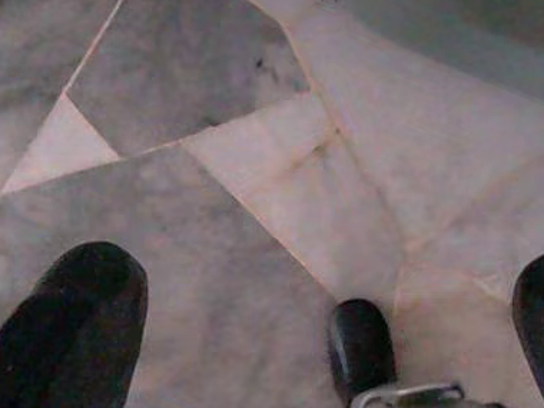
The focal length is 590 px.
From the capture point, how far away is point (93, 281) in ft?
0.278

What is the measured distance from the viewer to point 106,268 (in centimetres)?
9.0

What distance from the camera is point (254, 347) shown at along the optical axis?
0.637 meters

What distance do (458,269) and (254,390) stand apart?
0.858ft

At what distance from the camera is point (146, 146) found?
0.668 meters

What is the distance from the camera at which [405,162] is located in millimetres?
637

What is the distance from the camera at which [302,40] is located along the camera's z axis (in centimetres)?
65.8

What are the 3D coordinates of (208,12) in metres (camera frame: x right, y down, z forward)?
(-0.072, -0.218, 0.673)

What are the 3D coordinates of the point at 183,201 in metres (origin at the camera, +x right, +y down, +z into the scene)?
(-0.099, -0.003, 0.658)

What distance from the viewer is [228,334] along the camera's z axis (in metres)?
0.641

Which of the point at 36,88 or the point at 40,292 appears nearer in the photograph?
the point at 40,292

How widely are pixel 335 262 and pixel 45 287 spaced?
1.848ft

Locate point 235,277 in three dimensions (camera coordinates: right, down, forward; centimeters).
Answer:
(-4.1, 8.2, 64.6)

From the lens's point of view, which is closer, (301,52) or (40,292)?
(40,292)

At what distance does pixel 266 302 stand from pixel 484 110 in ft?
1.049

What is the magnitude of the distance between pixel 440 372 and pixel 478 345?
5.1 centimetres

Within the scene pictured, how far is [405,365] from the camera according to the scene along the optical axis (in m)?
0.618

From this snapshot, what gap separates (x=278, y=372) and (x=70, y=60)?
43.1 centimetres

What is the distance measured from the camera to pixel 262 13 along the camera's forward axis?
0.666m

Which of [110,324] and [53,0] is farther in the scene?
[53,0]
